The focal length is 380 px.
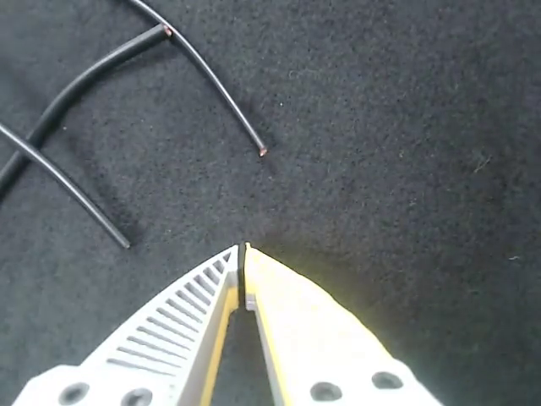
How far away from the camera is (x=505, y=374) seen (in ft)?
0.425

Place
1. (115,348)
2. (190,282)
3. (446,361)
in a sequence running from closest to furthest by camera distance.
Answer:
1. (115,348)
2. (190,282)
3. (446,361)

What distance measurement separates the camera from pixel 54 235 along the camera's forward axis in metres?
0.138

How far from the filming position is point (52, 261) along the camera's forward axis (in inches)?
5.39

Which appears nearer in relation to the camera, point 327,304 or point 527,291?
point 327,304

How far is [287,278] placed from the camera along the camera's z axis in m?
0.107

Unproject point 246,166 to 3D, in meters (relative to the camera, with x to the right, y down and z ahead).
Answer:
(-0.005, -0.011, 0.137)

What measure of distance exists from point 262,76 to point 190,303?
0.083m

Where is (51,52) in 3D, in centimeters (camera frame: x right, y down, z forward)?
(-7.7, -5.4, 14.2)

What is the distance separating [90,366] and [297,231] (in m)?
0.078

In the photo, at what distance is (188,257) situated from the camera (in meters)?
0.135

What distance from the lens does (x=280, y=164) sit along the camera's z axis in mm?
137

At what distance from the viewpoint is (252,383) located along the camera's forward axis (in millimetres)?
132

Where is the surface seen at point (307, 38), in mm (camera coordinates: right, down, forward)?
(17, -57, 139)

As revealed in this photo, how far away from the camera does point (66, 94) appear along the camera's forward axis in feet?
0.461

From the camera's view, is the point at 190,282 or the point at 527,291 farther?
the point at 527,291

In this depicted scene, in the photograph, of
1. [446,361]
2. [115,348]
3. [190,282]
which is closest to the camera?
[115,348]

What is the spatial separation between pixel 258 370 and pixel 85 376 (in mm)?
72

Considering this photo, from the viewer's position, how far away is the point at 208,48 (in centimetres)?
14.0

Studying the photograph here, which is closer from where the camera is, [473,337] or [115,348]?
[115,348]

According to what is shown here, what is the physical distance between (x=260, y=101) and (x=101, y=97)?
58 mm

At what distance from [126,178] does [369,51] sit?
98 millimetres

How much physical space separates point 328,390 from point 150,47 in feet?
0.411
